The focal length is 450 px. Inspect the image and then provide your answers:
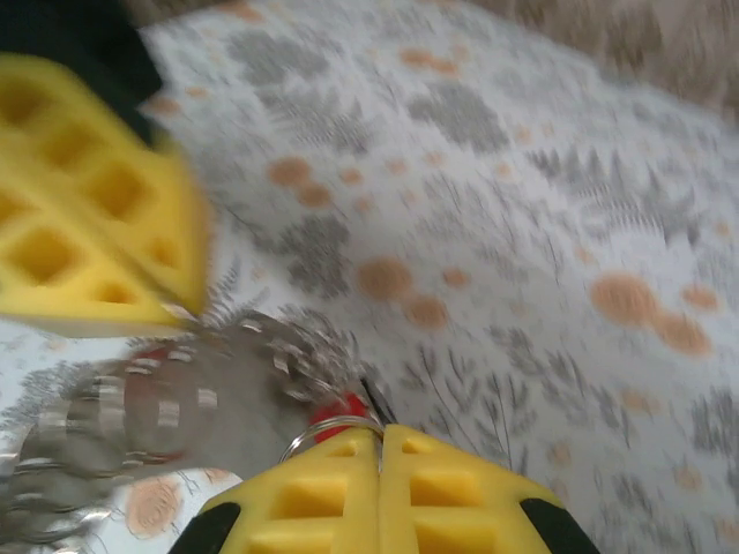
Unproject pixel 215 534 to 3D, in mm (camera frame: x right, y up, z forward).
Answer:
(-20, -33, 57)

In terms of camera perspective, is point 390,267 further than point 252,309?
Yes

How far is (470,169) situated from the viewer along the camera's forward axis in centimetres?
40.6

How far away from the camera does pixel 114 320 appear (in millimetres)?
91

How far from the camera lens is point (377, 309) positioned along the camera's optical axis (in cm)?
31.8

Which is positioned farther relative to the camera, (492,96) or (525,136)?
(492,96)

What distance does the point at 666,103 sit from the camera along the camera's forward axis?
0.467 meters

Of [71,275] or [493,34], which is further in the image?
[493,34]

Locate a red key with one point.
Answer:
(342, 406)

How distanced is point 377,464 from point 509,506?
0.022 metres

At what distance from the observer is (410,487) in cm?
6.9

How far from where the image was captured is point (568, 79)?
497 millimetres

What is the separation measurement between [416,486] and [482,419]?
8.45 inches

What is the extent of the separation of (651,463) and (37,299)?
0.975ft

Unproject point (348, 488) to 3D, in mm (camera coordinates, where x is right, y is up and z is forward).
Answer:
(-4, -32, 69)

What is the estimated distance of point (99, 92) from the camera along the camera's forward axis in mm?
92

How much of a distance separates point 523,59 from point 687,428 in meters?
0.430

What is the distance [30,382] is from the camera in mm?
287
